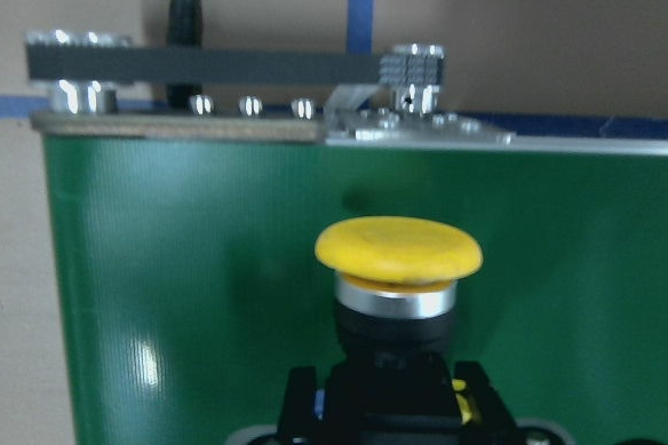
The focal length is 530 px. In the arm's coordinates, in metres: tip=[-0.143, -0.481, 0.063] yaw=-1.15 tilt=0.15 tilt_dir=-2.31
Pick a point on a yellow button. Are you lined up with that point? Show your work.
Yellow button: at (394, 249)
Where the gripper would land: (380, 378)
Offset right in the picture ≈ 0.001 m
Offset up in the picture ≈ 0.051 m
Picture right, in the arm's axes = (cos(yaw), sin(yaw)) = (cos(-1.15), sin(-1.15)) = (0.408, -0.913)
Picture up, in the arm's axes = (-sin(yaw), cos(yaw)) = (0.913, 0.408)
Move = offset right × picture right + offset up × picture up = 0.001 × (0.408, -0.913) + 0.051 × (0.913, 0.408) = (0.047, 0.020) m
Target = tip + move = (-0.143, -0.481) + (0.047, 0.020) = (-0.096, -0.461) m
Distance to move = √(0.047² + 0.020²) = 0.051 m
Lined up (within 0.02 m)? 0.051 ≥ 0.02, so no
